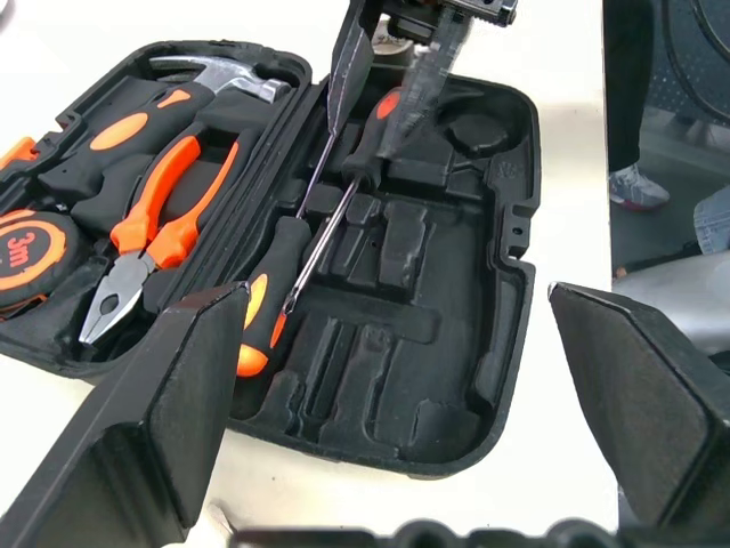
How far into the scene is the spot at pixel <96, 483>, counting from the camera, in inches?
Roughly 2.2 inches

Tell me the distance from the viewpoint to the black tool case at <456, 377>. [inches]
Roughly 7.8 inches

Does the gap between the lens and the spot at pixel <429, 297> exceed 21 inches? Yes or no?
No

I want to know how far the spot at pixel <366, 133> is from the camera. [inches]
Roughly 9.6 inches

